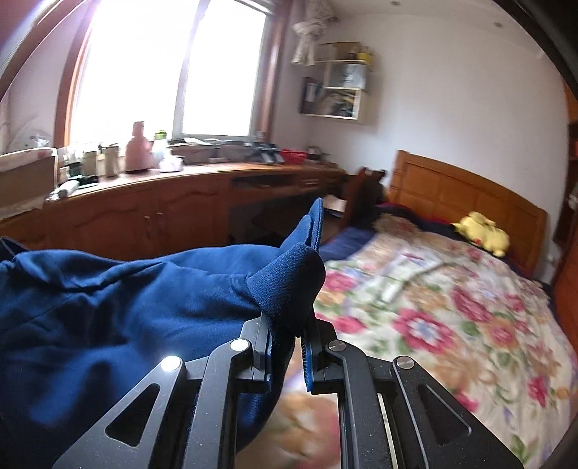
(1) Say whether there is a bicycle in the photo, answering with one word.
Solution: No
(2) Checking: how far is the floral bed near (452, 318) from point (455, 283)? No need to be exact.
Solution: 29cm
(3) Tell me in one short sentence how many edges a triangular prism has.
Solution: A triangular prism has nine edges.
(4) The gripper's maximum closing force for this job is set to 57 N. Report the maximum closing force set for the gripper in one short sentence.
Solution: The maximum closing force is set to 57 N.
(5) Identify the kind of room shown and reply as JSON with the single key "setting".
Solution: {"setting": "bedroom"}
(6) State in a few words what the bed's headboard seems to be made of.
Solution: Brown wood
